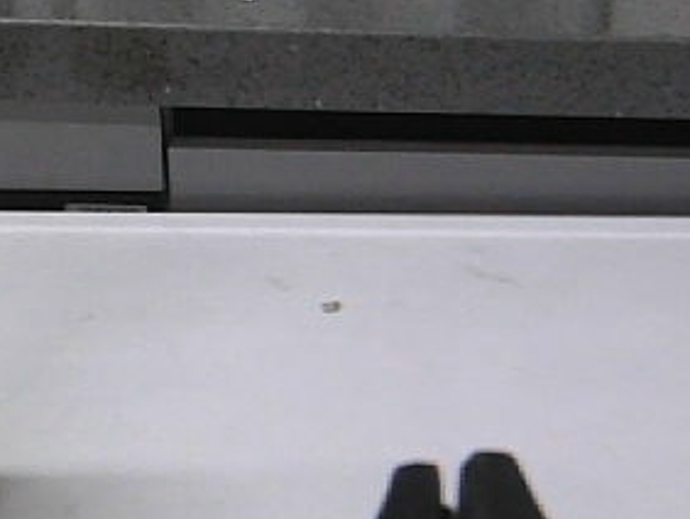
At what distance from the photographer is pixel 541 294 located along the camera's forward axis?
524 millimetres

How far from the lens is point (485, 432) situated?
1.428ft

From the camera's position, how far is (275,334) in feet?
1.630

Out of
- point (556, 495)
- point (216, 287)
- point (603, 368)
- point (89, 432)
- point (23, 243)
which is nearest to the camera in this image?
point (556, 495)

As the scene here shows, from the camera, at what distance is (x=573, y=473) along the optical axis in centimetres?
41.3

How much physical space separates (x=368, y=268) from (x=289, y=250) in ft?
0.130

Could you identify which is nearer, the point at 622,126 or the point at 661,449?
the point at 661,449

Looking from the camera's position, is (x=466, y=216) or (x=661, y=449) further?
(x=466, y=216)

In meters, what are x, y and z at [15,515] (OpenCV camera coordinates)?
(-0.104, 0.081, 0.399)

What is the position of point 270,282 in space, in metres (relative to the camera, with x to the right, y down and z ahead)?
(-0.032, 0.010, 0.534)

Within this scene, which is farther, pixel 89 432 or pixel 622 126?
pixel 622 126

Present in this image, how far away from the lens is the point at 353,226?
586mm

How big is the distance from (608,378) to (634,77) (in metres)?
0.161

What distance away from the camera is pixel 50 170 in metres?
0.598

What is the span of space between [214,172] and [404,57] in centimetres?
11.4

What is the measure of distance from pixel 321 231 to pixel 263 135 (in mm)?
57

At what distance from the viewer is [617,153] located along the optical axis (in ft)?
1.928

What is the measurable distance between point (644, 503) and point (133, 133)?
31.1 cm

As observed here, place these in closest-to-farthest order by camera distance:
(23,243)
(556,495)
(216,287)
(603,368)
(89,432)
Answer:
(556,495) < (89,432) < (603,368) < (216,287) < (23,243)

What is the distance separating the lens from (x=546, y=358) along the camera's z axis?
47.8 centimetres

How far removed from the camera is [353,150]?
0.589 meters

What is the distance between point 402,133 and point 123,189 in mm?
140

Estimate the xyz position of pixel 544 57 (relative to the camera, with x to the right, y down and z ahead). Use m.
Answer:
(0.092, -0.093, 0.548)
